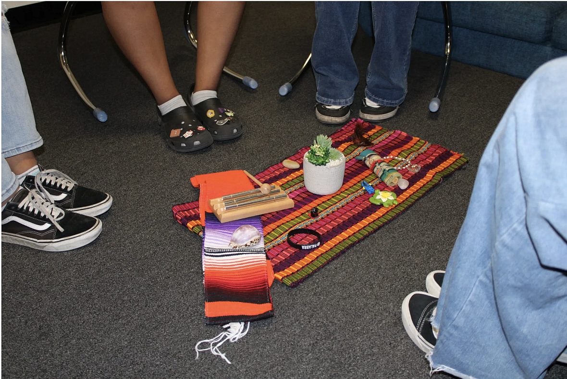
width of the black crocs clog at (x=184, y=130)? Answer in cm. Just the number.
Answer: 10.1
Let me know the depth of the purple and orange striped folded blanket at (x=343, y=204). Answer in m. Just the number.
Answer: 1.554
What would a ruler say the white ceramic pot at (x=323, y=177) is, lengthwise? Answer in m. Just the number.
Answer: 0.089
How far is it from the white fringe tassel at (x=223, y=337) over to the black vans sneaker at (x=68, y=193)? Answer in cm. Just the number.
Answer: 52.6
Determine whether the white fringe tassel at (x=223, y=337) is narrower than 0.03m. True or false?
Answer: false
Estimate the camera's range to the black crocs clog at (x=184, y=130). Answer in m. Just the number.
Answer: 1.783
